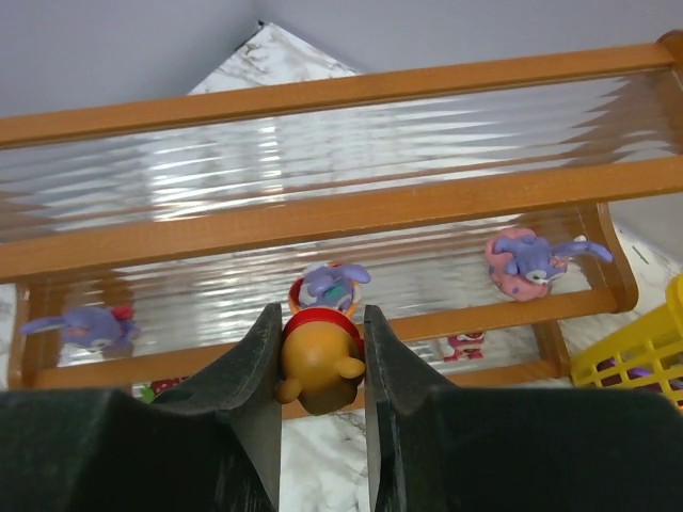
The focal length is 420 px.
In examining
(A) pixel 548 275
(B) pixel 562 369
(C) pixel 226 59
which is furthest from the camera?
(C) pixel 226 59

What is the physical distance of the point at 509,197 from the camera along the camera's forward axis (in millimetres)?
230

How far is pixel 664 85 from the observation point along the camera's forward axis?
265 millimetres

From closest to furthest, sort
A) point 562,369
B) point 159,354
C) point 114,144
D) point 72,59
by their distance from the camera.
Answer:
point 114,144
point 159,354
point 562,369
point 72,59

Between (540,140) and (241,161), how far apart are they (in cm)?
18.1

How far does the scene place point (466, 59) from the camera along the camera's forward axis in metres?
0.510

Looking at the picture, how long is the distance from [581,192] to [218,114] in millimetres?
211

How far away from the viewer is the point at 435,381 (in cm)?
7.9

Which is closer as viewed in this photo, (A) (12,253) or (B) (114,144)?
(A) (12,253)

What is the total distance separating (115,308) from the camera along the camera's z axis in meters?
0.312

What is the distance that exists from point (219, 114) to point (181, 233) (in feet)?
0.256

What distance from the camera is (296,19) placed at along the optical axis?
646mm

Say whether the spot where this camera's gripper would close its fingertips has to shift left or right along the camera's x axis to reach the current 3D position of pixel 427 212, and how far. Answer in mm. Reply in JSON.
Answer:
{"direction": "right", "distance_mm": 51}

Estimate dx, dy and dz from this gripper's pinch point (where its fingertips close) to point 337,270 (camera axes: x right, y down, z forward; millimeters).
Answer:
(2, -12, 108)

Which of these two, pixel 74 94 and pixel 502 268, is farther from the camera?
pixel 74 94

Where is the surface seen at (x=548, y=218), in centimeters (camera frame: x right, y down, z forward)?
(16.4, -3.2, 33.7)

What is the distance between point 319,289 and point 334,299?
1.4 centimetres

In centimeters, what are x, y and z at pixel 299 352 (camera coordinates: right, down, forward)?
(-1.1, 2.2, 9.8)

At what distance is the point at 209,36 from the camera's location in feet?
2.110

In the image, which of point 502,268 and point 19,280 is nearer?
point 19,280

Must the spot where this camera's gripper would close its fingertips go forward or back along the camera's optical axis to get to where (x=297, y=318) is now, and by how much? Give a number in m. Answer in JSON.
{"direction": "back", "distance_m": 0.025}

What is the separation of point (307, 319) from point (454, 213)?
0.134 metres

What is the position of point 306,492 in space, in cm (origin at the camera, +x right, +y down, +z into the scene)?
(-0.7, 4.3, 7.6)

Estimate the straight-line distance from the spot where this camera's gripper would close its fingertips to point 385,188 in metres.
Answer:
0.110

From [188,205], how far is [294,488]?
7.82 inches

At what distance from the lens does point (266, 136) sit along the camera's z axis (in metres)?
0.250

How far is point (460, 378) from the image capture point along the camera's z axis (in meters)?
0.458
